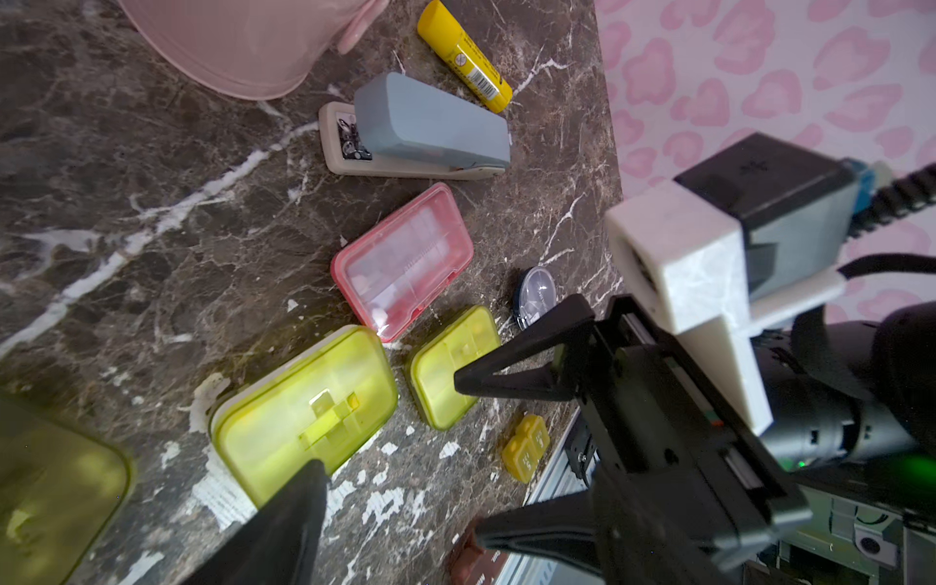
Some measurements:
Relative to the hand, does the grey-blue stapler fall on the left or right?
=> left
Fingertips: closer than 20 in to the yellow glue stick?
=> Yes
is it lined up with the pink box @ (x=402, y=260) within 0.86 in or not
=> No
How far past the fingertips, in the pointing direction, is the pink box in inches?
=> 6.0
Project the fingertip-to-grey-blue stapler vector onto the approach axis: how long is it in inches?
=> 5.8
